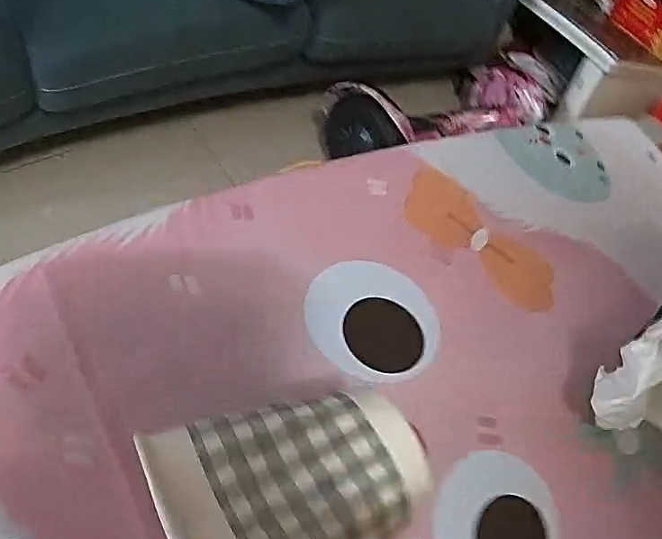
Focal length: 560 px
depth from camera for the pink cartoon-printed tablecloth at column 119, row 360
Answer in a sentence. From where the picture was taken, the pink cartoon-printed tablecloth at column 119, row 360 is about 22.3 centimetres away.
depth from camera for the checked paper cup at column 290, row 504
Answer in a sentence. From where the picture was taken, the checked paper cup at column 290, row 504 is about 15.7 centimetres away.
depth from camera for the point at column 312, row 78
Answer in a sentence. From where the picture was taken, the point at column 312, row 78 is about 128.8 centimetres away.
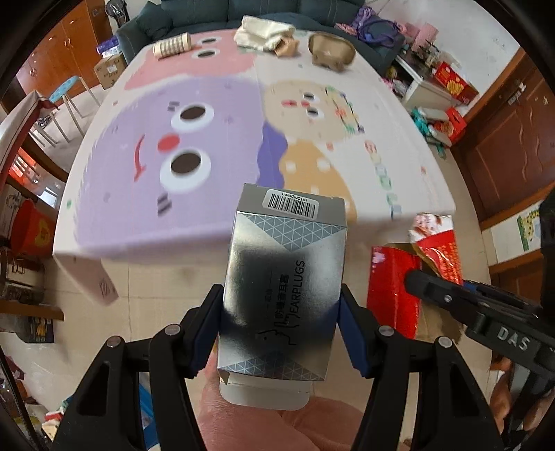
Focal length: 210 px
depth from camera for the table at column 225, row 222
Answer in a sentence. From where the picture was taken, the table at column 225, row 222 is about 22.2 centimetres away.
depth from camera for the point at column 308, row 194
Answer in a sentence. From where the picture was taken, the point at column 308, row 194 is about 10.7 centimetres away.
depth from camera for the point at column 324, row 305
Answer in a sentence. From where the picture was taken, the point at column 324, row 305 is about 9.3 centimetres away.
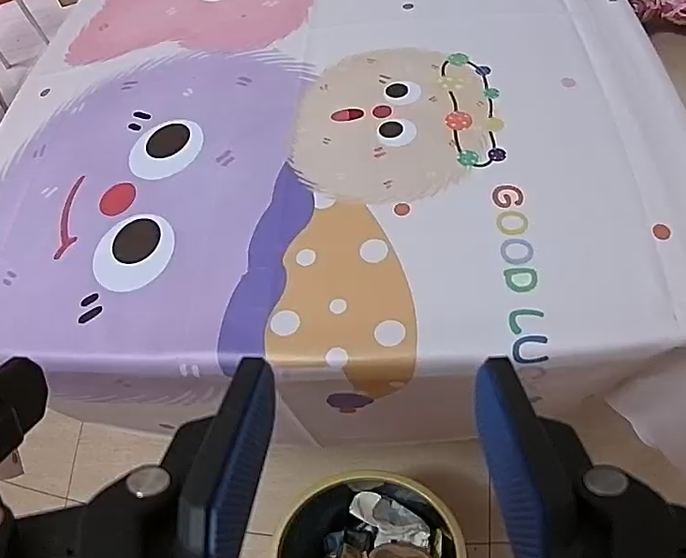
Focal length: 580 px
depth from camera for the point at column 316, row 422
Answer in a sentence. From where the picture was taken, the point at column 316, row 422 is about 41.0 centimetres away.
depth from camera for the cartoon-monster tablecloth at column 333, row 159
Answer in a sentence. From where the picture was taken, the cartoon-monster tablecloth at column 333, row 159 is about 40.9 centimetres away.
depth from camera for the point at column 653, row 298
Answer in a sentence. From where the picture was taken, the point at column 653, row 298 is about 31.0 centimetres away.
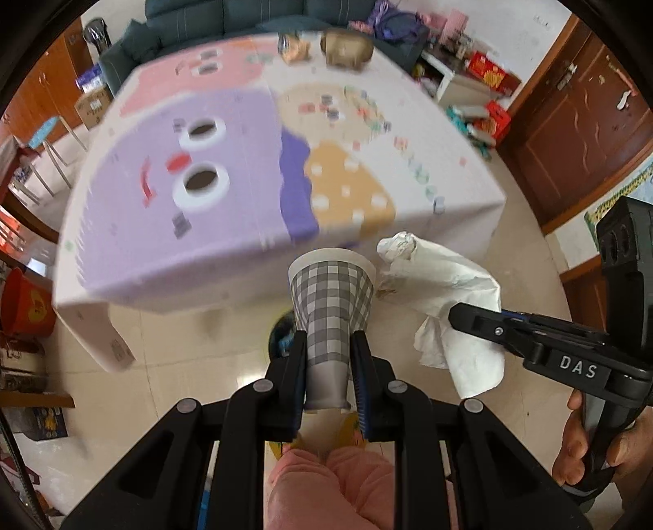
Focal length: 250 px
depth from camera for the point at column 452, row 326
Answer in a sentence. From where the picture was taken, the point at column 452, row 326 is about 15.3 centimetres away.
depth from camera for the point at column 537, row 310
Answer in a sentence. From where the picture was taken, the point at column 537, row 310 is about 105.0 centimetres away.
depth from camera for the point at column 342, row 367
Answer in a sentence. From where the picture was taken, the point at column 342, row 367 is about 9.6 centimetres away.
